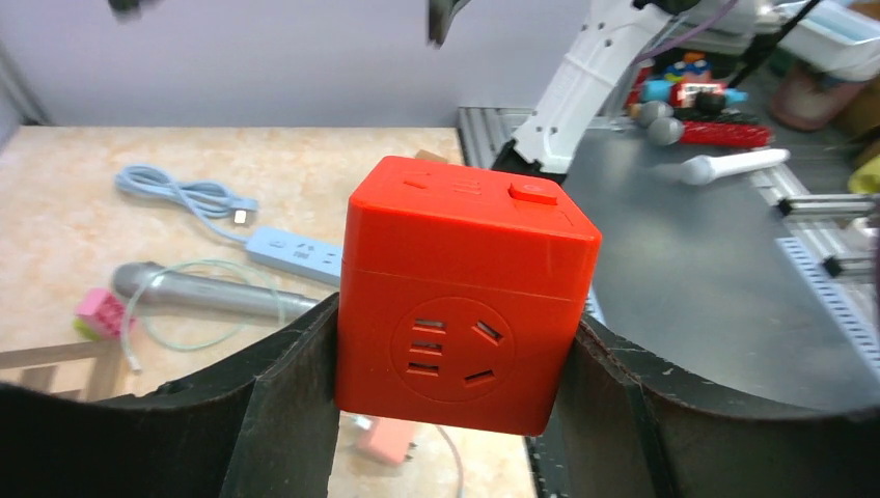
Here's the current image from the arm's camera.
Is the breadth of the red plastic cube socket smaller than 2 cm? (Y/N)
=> N
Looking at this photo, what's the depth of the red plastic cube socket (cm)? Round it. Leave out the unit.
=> 10
